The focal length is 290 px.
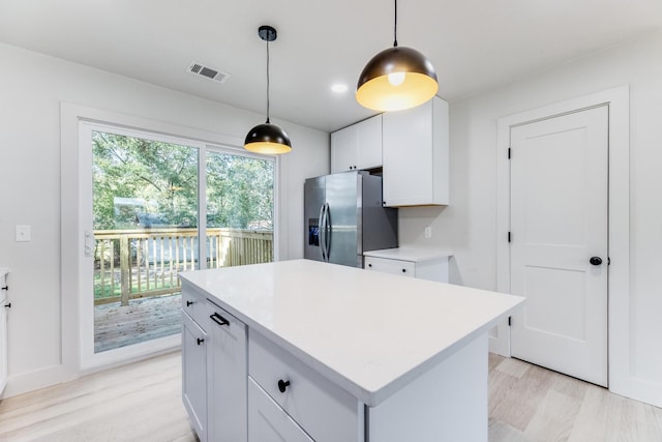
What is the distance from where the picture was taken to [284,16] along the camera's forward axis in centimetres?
179

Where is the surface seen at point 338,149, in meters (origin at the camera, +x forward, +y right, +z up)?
(3.89, 0.10, 0.96)

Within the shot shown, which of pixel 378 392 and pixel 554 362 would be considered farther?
pixel 554 362

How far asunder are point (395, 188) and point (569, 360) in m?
2.06

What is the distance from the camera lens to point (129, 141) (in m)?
2.65

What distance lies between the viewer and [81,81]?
2.33 meters

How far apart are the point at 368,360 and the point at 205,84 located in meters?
2.82

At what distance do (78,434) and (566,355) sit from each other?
3.43 meters

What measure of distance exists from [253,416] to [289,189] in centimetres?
285

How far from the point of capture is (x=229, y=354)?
3.86 ft

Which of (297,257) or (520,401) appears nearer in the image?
(520,401)

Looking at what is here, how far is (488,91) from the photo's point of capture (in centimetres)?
274

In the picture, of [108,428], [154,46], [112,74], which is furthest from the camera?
[112,74]

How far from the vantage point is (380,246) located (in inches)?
129

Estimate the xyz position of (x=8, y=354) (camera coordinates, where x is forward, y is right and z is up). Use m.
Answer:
(2.06, -2.29, -0.95)

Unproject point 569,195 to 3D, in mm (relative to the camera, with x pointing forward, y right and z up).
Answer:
(2301, 1892, 205)

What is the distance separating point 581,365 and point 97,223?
13.4 ft

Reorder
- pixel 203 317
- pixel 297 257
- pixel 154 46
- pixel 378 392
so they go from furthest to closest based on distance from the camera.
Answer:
pixel 297 257, pixel 154 46, pixel 203 317, pixel 378 392

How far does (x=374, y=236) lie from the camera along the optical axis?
3205 millimetres

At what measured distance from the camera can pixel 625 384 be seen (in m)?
2.02

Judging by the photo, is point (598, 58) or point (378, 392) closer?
point (378, 392)

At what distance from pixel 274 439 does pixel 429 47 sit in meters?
2.44

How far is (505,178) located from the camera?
263 cm
